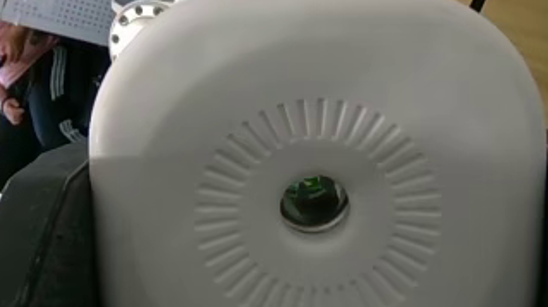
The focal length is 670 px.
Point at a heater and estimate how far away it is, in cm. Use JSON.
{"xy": [318, 199], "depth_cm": 8.4}
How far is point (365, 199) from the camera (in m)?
0.081
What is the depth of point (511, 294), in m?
0.082
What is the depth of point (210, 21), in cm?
7.8
